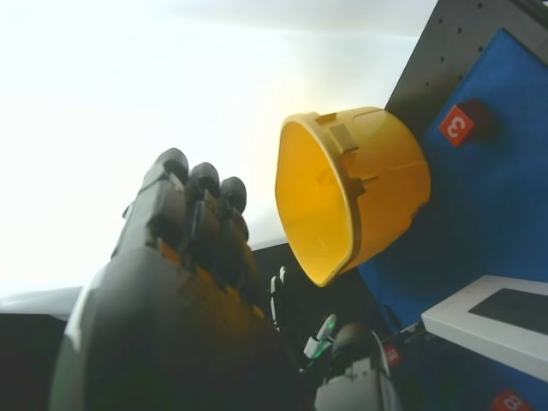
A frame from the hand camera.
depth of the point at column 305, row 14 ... 31 centimetres
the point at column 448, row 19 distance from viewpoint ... 28 centimetres
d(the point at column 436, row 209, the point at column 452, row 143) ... 11 centimetres
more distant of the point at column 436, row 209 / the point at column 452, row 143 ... the point at column 436, row 209
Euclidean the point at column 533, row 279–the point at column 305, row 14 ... 36 centimetres
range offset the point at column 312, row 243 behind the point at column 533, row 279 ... 26 centimetres
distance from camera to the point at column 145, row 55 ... 32 centimetres
